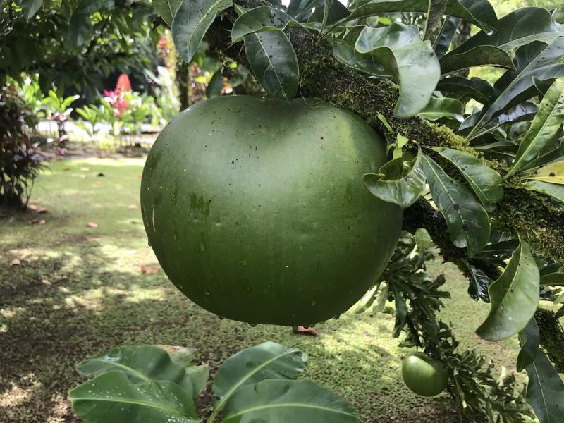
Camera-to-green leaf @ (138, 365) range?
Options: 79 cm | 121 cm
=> 121 cm
